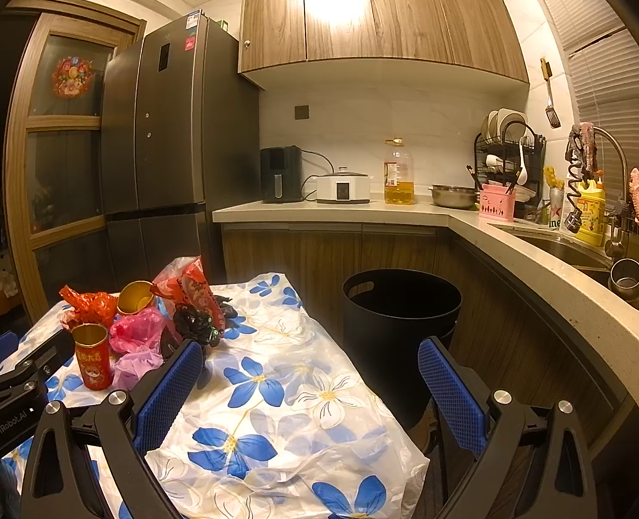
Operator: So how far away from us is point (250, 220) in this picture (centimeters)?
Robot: Approximately 107.3 cm.
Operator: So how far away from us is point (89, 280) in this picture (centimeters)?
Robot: Approximately 108.4 cm.
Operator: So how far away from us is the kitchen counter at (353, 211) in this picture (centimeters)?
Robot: Approximately 98.9 cm.
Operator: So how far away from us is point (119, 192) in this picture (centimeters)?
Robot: Approximately 103.3 cm.
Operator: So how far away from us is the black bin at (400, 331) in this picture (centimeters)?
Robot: Approximately 36.7 cm.
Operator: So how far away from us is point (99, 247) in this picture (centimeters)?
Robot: Approximately 114.6 cm.
